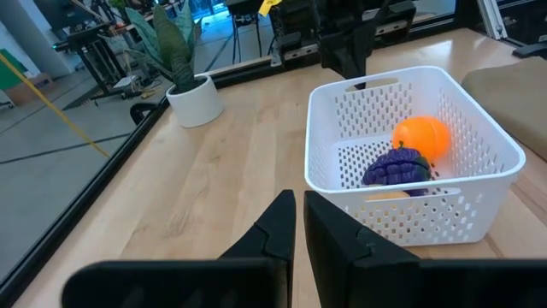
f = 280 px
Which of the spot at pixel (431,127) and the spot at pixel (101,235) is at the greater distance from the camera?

the spot at pixel (101,235)

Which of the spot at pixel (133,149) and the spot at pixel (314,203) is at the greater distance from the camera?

the spot at pixel (133,149)

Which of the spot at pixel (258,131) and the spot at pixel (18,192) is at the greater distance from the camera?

the spot at pixel (18,192)

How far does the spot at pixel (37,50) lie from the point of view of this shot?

441.9 cm

